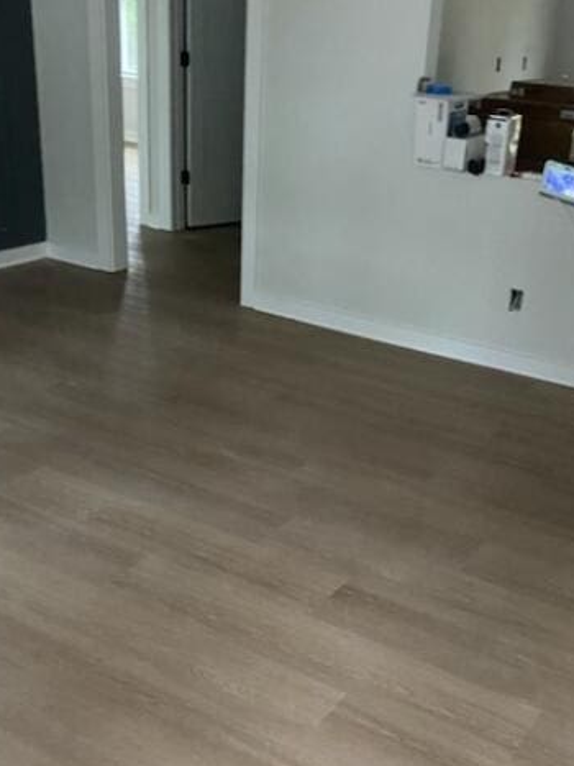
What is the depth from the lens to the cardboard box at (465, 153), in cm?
412.1
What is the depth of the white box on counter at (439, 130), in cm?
410.4
